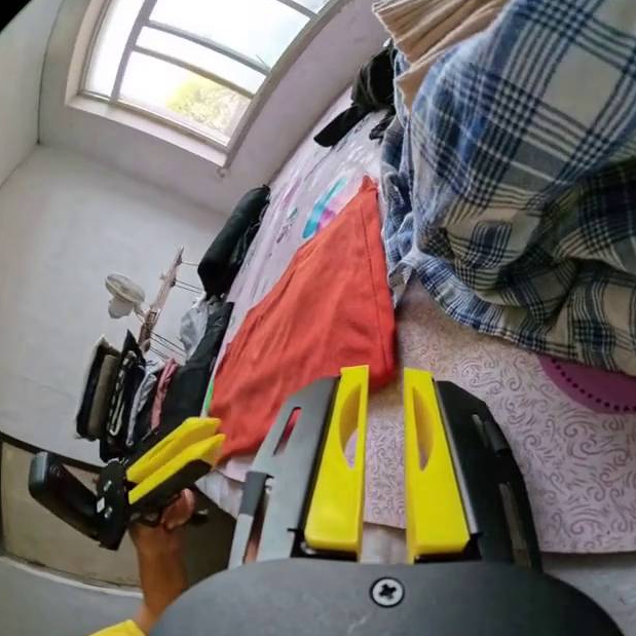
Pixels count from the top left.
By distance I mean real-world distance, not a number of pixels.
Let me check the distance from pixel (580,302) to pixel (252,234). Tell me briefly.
Looks like 153.2 centimeters.

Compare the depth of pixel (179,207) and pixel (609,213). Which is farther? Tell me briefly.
Pixel (179,207) is further.

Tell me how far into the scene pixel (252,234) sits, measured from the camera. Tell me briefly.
Its depth is about 149.0 centimeters.

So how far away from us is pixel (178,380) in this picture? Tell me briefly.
It's 98.2 centimeters away.

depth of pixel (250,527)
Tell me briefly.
I'd estimate 5.9 centimeters.

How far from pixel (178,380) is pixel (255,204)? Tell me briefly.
The distance is about 102.6 centimeters.

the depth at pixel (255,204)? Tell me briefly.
Somewhere near 157.2 centimeters.

